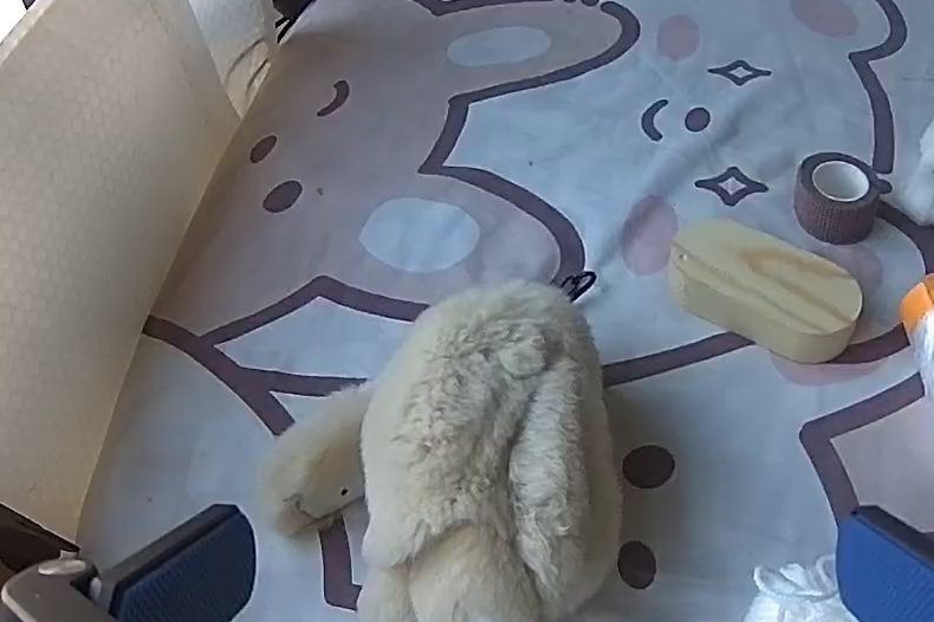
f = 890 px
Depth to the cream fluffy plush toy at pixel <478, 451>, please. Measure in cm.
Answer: 30 centimeters.
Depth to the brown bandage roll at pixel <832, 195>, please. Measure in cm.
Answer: 44 centimeters.
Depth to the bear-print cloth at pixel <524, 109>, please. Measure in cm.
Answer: 51 centimeters.
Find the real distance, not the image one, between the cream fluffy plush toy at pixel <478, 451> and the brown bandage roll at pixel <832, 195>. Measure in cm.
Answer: 25 centimeters.
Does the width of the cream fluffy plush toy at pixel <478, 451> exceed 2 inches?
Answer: Yep.
